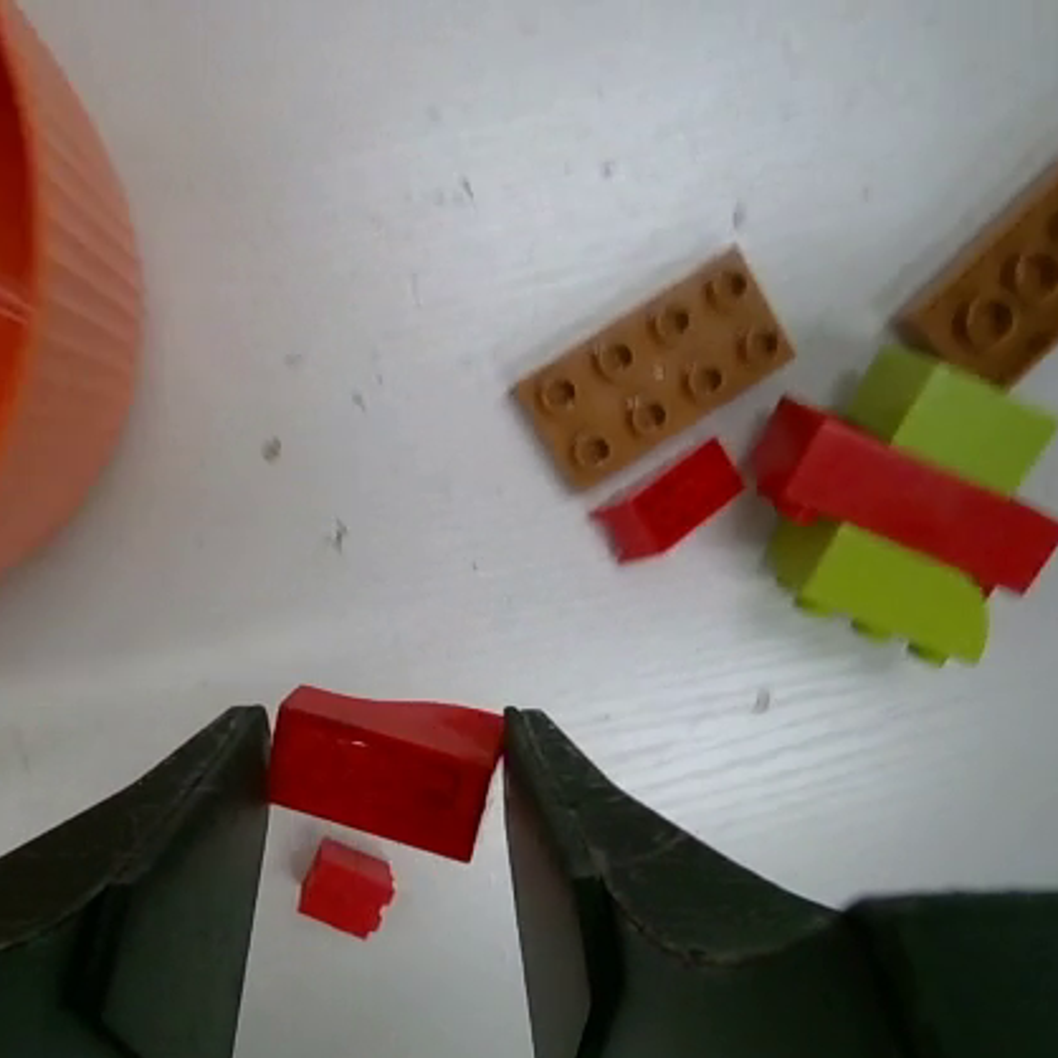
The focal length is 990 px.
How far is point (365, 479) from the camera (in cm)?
24.9
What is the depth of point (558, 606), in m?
0.26
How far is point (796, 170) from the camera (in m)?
0.24
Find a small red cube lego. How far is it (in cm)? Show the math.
Position in the image: (348, 887)
Edge pixels: (309, 873), (386, 905)
Span in the image = √((386 - 309)² + (905 - 873)²) = 83 px
Physical span ≈ 2.1 cm
Depth = focal length × physical span / span in the image = 990 × 2.1 / 83 = 25.0 cm
